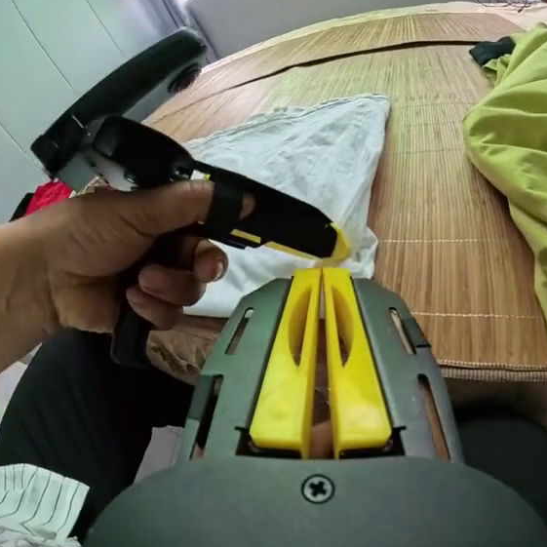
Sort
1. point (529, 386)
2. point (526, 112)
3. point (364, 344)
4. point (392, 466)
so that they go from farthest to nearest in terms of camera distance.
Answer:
point (526, 112)
point (529, 386)
point (364, 344)
point (392, 466)

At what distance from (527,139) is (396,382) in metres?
0.237

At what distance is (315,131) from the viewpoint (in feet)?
1.114

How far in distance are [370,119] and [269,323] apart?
0.342 meters

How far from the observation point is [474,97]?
0.287 m

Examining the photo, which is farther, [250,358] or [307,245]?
[307,245]

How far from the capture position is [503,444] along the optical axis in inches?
4.29

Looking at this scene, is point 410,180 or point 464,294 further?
point 410,180

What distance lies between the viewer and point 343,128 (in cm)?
32.3

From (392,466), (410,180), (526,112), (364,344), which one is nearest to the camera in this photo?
(392,466)

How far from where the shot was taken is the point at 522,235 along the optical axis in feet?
0.527

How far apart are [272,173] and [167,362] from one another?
28.5 centimetres

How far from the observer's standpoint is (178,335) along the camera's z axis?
0.292 metres

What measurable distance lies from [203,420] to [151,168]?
110 mm

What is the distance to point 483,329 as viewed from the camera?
0.479ft

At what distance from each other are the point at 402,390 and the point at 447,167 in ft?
0.887

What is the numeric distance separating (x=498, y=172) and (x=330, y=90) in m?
0.433

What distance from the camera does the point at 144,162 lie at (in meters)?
0.118

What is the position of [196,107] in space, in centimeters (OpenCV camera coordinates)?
(-27.6, -54.7, 81.3)

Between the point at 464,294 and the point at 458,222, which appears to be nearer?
the point at 464,294

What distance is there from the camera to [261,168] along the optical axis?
355 mm

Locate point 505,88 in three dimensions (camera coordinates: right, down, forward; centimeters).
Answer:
(22.3, -19.5, 17.0)

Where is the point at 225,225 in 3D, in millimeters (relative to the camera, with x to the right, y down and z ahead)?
(-24, -24, 135)
